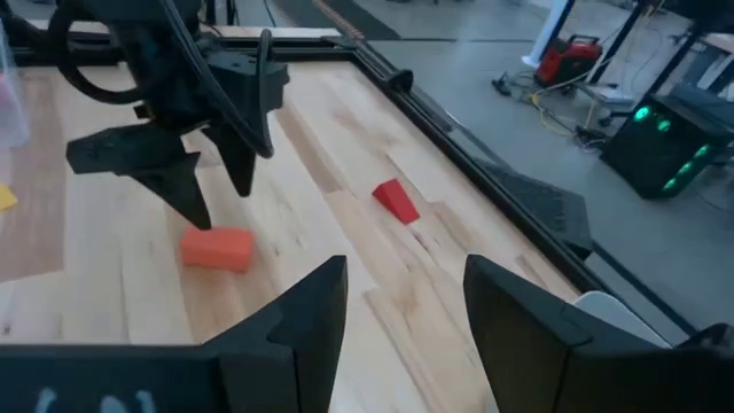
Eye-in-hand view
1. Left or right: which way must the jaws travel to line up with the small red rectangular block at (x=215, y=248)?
left
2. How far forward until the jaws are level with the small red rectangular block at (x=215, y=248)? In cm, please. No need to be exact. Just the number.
21
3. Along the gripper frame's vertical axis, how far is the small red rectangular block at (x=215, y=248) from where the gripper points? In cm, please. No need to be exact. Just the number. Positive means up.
-10
